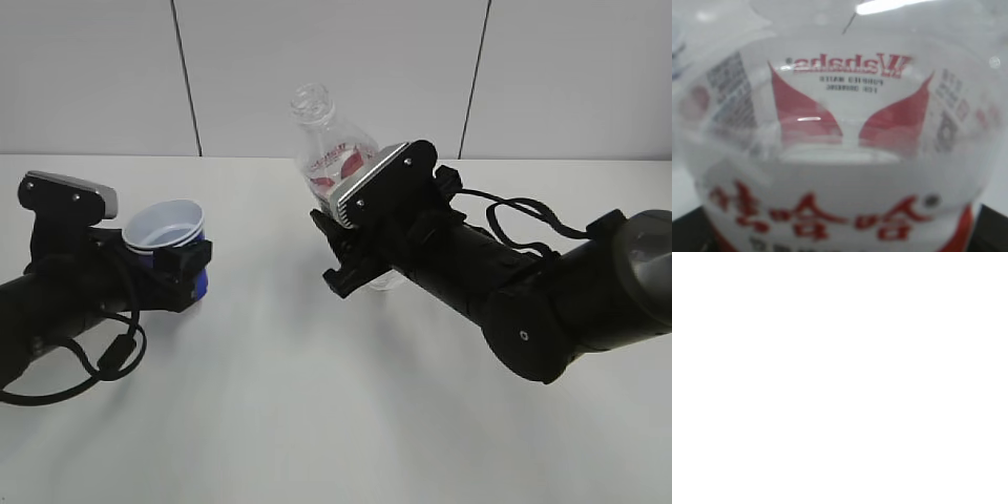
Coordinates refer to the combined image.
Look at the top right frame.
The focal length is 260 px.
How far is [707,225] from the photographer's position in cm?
6.6

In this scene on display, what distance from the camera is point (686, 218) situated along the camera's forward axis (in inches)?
2.78

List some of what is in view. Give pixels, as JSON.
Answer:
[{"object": "Wahaha mineral water bottle", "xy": [835, 158]}]

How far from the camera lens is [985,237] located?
60 millimetres

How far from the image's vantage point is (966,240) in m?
0.060

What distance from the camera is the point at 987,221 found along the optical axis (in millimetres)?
68
